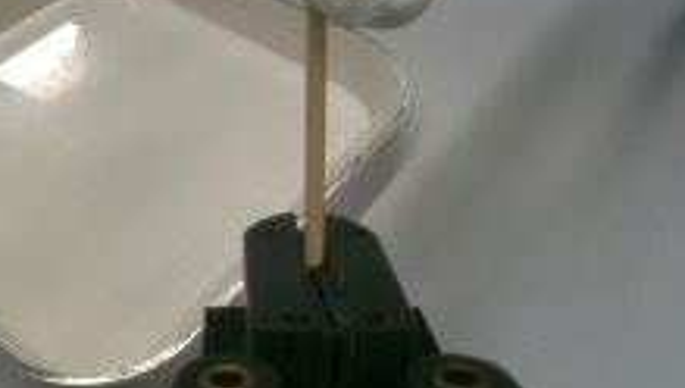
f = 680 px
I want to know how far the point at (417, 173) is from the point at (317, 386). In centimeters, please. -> 14.4 cm
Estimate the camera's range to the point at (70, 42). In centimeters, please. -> 23.6 cm
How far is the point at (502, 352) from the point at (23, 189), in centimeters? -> 14.2 cm
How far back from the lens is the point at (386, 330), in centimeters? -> 8.0 cm
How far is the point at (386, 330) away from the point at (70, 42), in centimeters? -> 20.0 cm
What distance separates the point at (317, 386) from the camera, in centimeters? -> 8.0 cm
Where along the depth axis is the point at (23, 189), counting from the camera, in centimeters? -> 19.1 cm
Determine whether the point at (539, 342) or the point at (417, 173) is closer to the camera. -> the point at (539, 342)
